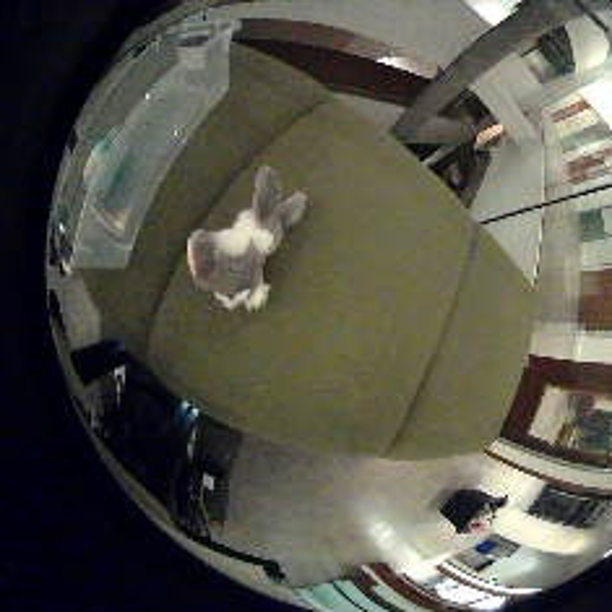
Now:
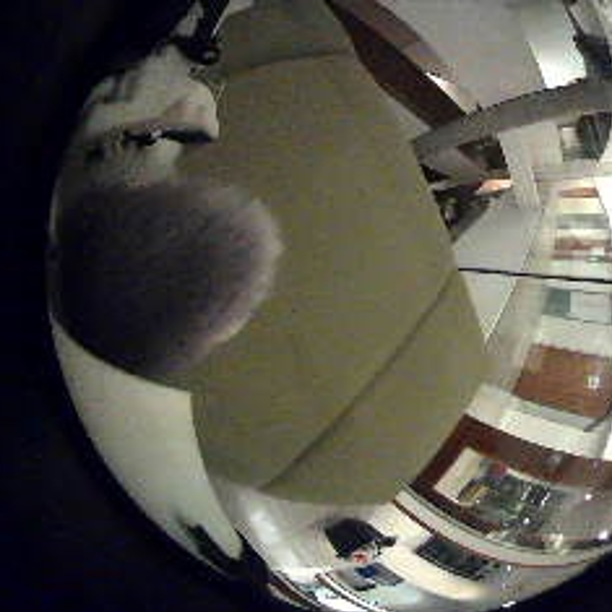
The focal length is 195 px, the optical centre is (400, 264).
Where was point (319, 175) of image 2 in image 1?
[359, 198]
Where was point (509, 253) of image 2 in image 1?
[527, 194]
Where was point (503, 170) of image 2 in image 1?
[490, 117]
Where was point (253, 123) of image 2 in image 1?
[302, 181]
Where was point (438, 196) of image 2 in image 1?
[436, 169]
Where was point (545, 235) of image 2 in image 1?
[555, 163]
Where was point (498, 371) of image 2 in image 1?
[555, 305]
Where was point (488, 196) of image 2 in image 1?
[487, 147]
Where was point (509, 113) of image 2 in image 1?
[469, 64]
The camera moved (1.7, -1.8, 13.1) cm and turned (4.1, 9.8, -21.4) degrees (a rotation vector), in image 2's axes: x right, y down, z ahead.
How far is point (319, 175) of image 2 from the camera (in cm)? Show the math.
In image 1: (359, 198)
Lens distortion: too large to triangulate
Depth by eye ≈ 24.8 cm
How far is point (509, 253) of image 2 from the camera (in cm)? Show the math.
In image 1: (527, 194)
Lens distortion: too large to triangulate
Depth by eye ≈ 302.9 cm
